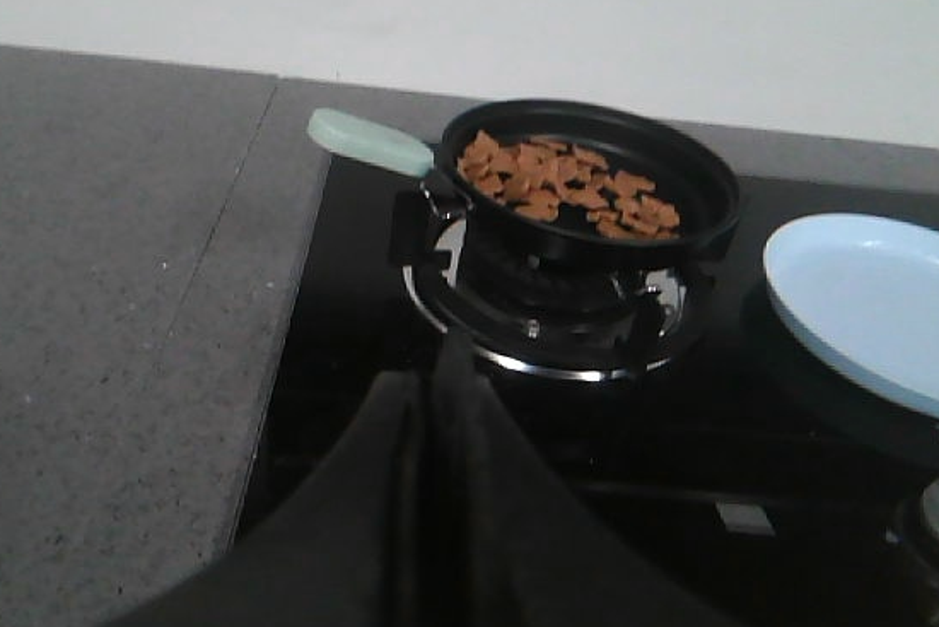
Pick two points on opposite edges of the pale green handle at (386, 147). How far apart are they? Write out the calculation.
Actual span ≈ 6.3 cm
Edges: (310, 123), (432, 162)
Span in the image = √((432 − 310)² + (162 − 123)²) = 128 px
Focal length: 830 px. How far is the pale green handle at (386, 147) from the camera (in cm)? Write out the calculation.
Depth = focal length × actual span ÷ span in the image = 830 × 6.3 ÷ 128 = 40.9 cm
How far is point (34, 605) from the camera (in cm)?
31.5
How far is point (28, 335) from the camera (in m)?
0.433
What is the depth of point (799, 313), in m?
0.472
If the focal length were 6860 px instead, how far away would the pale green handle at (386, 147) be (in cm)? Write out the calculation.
Depth = focal length × actual span ÷ span in the image = 6860 × 6.3 ÷ 128 = 337.6 cm
